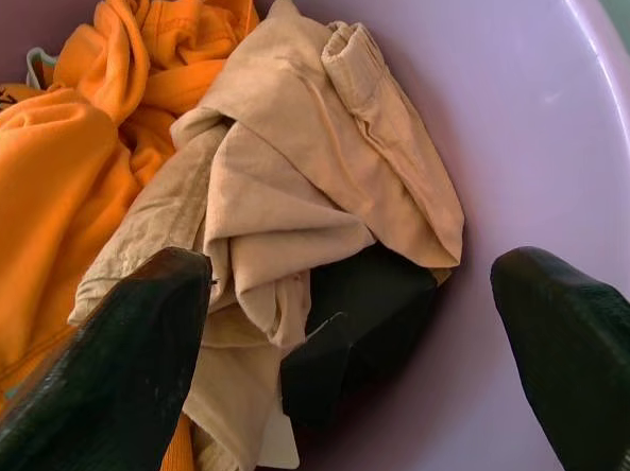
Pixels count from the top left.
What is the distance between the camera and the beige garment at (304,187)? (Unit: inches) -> 7.2 inches
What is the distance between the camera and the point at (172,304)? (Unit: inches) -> 2.9 inches
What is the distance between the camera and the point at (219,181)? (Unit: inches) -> 6.0 inches
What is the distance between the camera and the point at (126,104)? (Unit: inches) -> 7.4 inches
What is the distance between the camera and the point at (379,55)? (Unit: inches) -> 8.5 inches
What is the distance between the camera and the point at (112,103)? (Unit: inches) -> 7.2 inches
